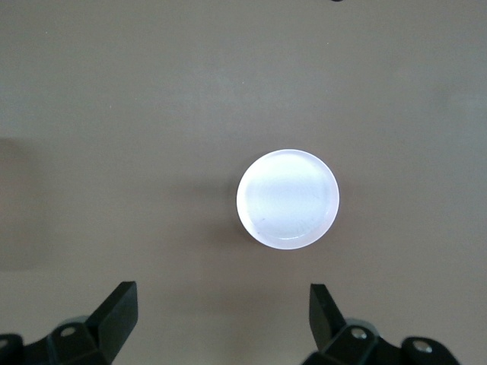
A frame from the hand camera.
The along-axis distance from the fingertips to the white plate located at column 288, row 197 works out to 0.384m.
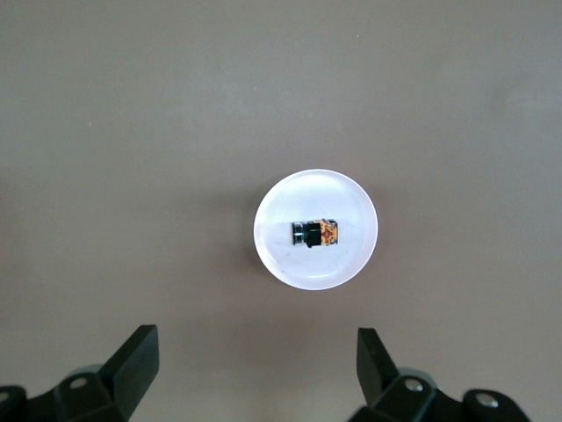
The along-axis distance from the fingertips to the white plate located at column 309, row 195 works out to 0.353m.
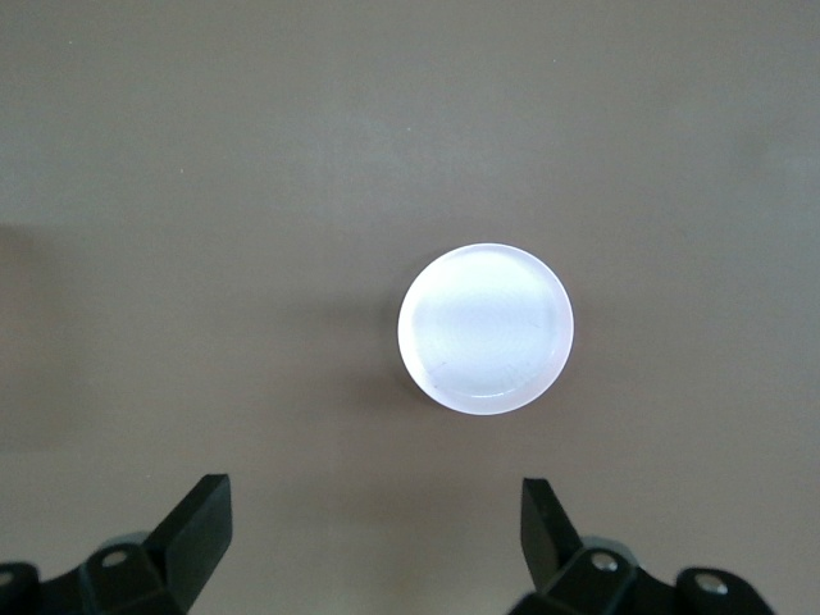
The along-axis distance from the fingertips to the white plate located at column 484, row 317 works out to 0.376m.
